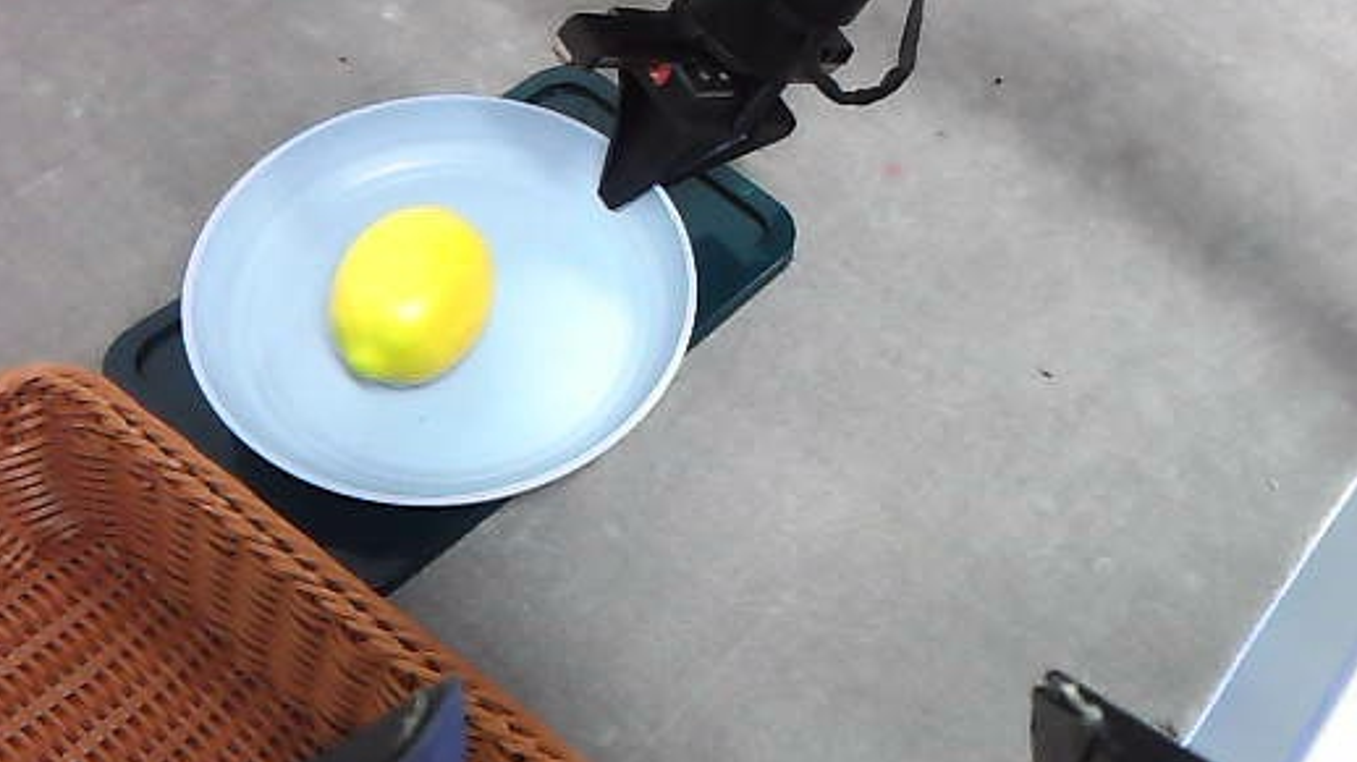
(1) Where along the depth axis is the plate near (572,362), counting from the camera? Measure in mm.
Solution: 499
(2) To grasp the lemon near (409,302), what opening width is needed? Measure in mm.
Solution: 60
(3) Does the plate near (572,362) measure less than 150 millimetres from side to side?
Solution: no
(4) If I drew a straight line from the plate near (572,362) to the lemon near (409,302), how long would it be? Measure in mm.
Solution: 73
